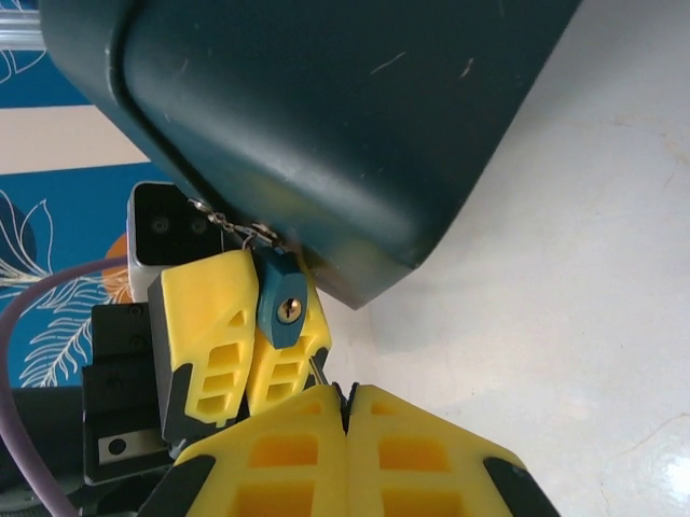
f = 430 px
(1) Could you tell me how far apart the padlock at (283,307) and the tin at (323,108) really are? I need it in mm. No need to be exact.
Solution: 76 millimetres
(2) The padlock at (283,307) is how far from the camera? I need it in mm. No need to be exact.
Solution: 130 millimetres
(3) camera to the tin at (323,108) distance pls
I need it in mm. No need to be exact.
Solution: 66 millimetres
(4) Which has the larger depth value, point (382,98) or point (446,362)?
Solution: Point (446,362)
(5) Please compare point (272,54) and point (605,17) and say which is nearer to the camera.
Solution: Point (272,54)
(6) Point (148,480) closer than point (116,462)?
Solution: No
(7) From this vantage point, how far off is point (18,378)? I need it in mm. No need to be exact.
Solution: 633 millimetres
